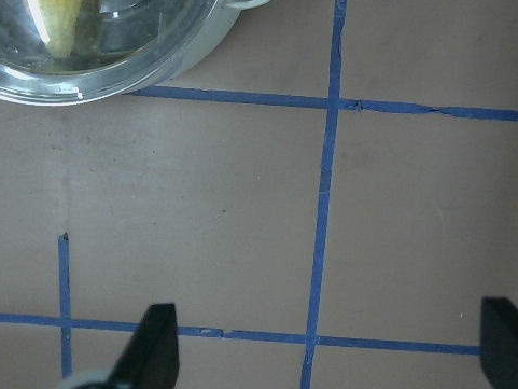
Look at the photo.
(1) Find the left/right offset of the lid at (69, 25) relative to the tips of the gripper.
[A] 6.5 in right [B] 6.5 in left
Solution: B
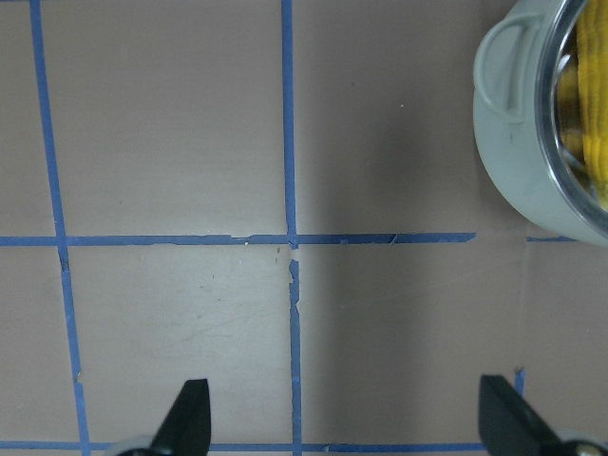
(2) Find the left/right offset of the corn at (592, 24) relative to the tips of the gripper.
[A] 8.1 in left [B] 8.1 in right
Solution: B
